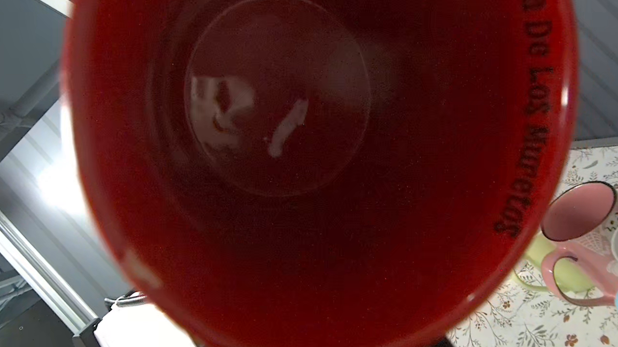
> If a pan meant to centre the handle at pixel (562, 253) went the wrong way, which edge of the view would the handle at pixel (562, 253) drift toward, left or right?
Right.
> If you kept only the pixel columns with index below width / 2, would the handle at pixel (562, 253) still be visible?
No.
